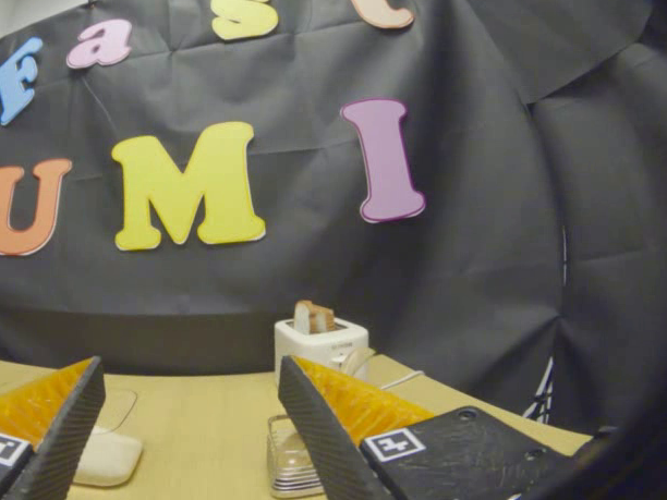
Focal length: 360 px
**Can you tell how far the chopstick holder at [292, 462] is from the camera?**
32.8 cm

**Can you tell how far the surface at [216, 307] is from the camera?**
73.1 cm

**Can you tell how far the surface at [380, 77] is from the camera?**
82.5 cm

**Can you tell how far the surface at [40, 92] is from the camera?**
71.9 cm

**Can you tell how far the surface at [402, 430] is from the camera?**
8.9 cm

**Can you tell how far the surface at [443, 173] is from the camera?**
82.9 cm

